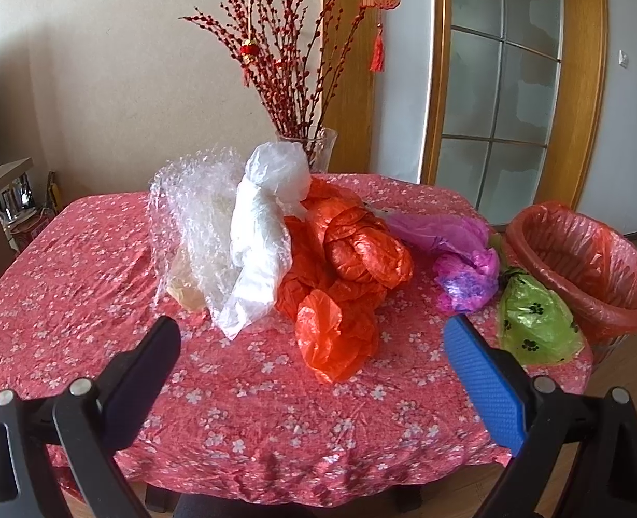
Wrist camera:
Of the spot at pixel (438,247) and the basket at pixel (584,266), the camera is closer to the spot at pixel (438,247).
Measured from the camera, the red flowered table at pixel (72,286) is 27.9 cm away.
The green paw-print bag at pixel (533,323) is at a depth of 24.8 cm.
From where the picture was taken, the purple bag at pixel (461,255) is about 28.8 cm away.
